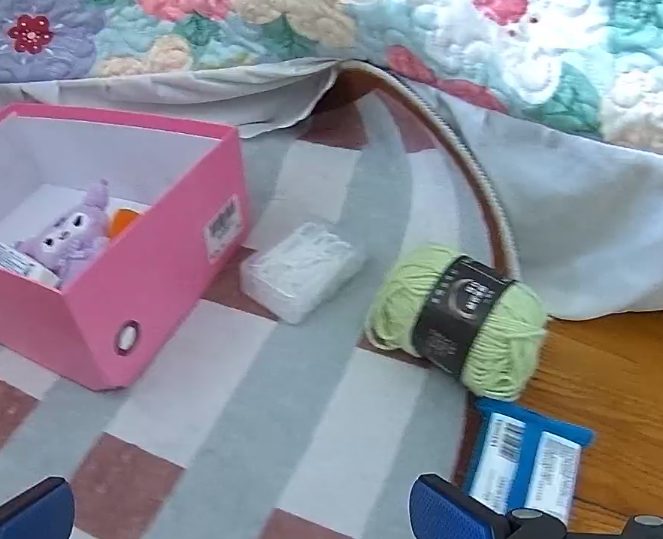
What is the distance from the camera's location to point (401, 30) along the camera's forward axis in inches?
14.90

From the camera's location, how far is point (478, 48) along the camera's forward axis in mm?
362

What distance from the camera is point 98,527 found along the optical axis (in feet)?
0.985

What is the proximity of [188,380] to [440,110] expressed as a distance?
0.284 meters

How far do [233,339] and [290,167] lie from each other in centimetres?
19.9

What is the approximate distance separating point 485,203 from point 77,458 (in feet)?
1.152

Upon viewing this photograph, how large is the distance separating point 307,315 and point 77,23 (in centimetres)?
38.4

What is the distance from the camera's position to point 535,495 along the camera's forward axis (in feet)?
1.000

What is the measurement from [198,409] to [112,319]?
8.6 cm

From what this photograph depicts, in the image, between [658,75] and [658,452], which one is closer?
[658,75]

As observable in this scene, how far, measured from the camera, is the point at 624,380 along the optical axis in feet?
1.302

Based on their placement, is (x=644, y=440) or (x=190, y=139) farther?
(x=190, y=139)

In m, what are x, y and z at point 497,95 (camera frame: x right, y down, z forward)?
(0.120, -0.125, 0.374)

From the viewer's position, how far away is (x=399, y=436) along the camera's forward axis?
357mm

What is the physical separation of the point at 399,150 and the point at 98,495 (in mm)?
381

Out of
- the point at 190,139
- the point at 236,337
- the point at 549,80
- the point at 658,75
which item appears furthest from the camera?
the point at 190,139

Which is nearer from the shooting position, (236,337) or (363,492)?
(363,492)

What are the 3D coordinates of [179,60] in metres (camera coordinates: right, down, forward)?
(-0.143, -0.212, 0.517)

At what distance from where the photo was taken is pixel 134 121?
466 mm

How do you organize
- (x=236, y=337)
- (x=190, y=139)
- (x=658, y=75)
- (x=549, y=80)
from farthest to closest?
(x=190, y=139)
(x=236, y=337)
(x=549, y=80)
(x=658, y=75)

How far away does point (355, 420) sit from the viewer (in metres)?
0.366

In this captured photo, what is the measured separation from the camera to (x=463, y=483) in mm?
330

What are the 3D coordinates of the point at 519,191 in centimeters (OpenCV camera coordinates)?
(14.5, -6.3, 41.2)
